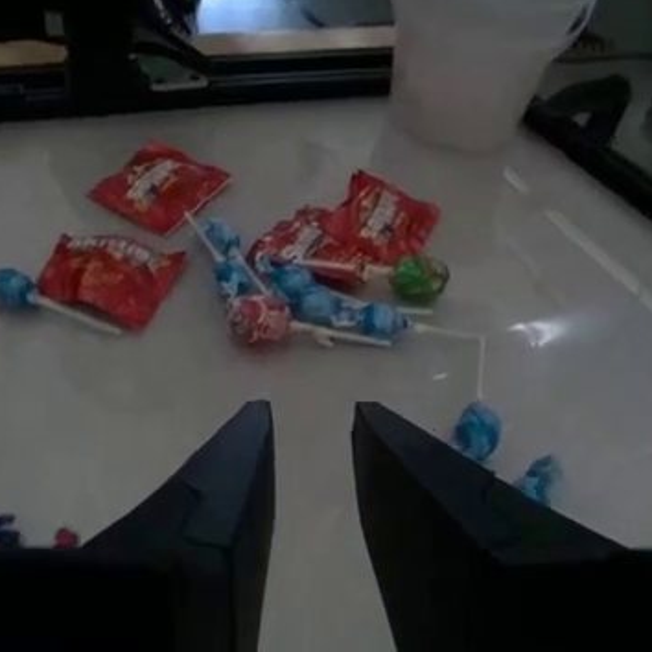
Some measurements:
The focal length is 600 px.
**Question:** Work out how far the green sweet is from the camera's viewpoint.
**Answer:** 34.2 cm.

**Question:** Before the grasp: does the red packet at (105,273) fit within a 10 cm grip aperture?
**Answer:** Yes.

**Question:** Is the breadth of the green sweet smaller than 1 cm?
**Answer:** No.

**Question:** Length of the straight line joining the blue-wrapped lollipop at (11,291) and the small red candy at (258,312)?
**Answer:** 13.1 cm.

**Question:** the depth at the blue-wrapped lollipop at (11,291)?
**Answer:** 31.6 cm.

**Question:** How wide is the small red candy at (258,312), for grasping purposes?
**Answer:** 3.3 cm.

